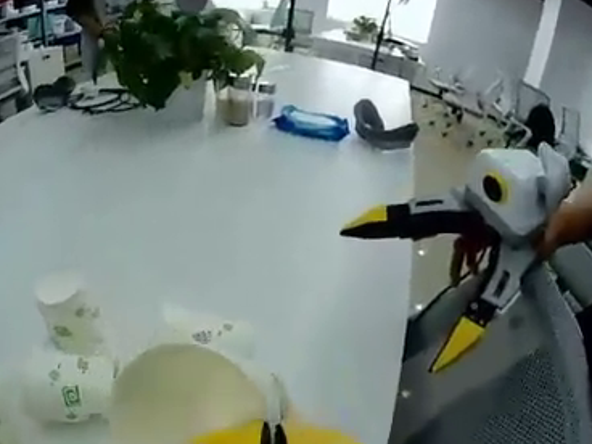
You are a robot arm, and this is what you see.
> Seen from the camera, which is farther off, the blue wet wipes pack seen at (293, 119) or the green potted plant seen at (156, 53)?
The blue wet wipes pack.
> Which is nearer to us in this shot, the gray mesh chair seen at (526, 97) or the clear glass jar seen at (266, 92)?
The clear glass jar.
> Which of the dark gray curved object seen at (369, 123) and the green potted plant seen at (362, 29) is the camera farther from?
The green potted plant.
